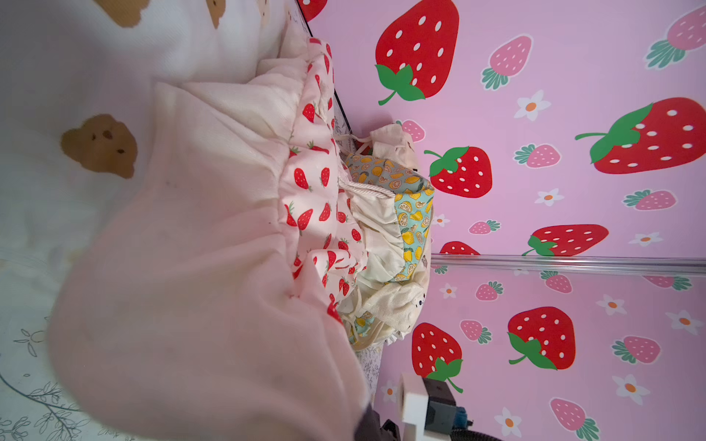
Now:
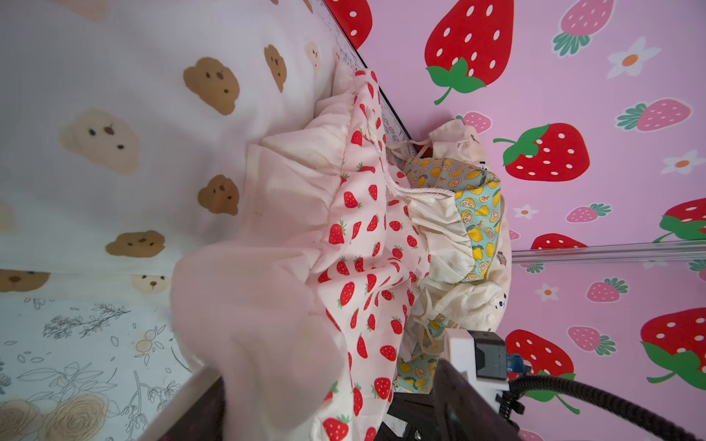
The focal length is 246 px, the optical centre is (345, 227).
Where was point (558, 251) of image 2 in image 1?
[459, 256]
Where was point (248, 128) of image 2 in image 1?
[162, 59]
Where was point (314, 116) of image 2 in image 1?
[257, 74]
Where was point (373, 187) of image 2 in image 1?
[326, 171]
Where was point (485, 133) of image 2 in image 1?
[419, 143]
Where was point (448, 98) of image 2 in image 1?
[391, 101]
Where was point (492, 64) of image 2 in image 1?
[433, 79]
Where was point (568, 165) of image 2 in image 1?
[477, 185]
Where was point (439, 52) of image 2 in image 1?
[389, 52]
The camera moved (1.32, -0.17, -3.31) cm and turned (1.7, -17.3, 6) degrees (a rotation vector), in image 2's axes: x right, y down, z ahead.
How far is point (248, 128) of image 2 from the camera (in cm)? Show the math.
In image 1: (162, 59)
Lens distortion: small, but non-square pixels can throw off triangulation
Depth ≈ 22.0 cm
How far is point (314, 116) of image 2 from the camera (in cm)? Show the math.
In image 1: (257, 74)
Lens distortion: small, but non-square pixels can throw off triangulation
Depth ≈ 33.2 cm
